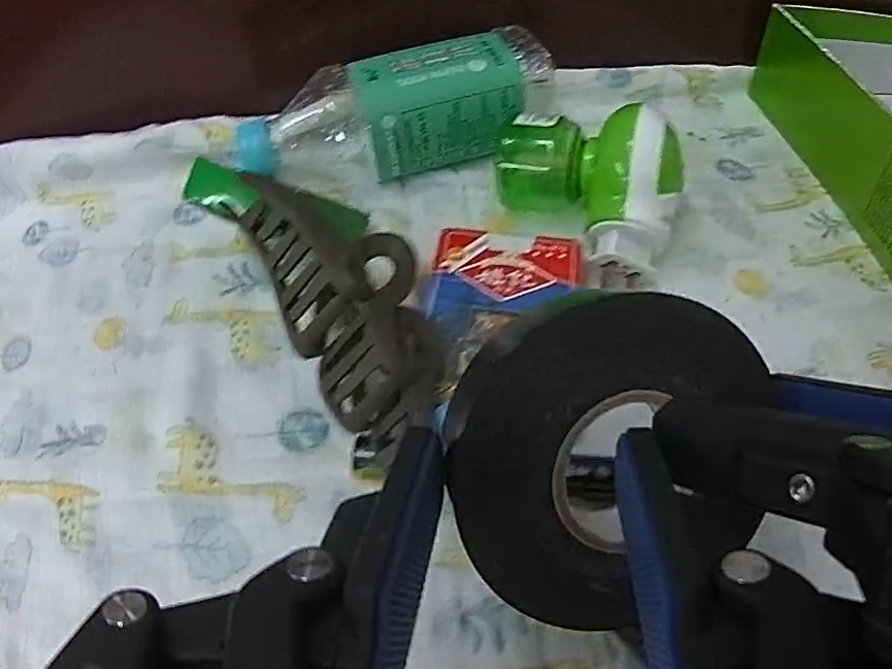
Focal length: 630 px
- the green label near (x=437, y=103) physical width (cm): 7
